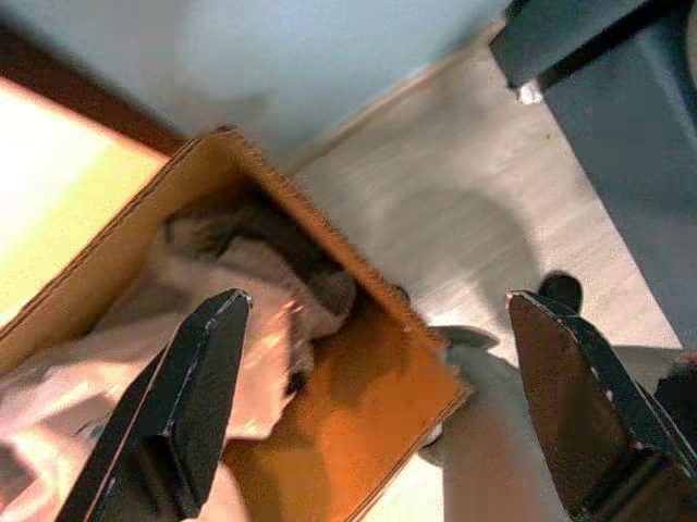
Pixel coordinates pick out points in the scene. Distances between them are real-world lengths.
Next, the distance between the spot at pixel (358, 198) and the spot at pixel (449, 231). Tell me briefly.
Straight line: 0.143 m.

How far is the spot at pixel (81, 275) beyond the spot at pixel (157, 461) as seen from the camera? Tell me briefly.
0.211 m more distance.

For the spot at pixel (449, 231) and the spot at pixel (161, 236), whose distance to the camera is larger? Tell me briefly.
The spot at pixel (449, 231) is further.

